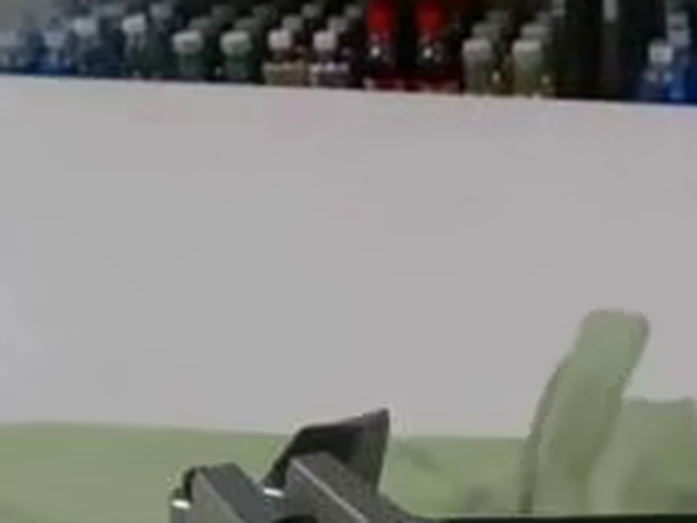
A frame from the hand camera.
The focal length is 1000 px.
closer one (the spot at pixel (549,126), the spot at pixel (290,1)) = the spot at pixel (549,126)
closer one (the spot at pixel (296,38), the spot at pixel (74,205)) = the spot at pixel (74,205)
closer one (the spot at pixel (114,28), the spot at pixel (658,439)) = the spot at pixel (658,439)
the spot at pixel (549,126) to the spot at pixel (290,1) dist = 1129 millimeters
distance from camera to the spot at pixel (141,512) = 360 millimeters
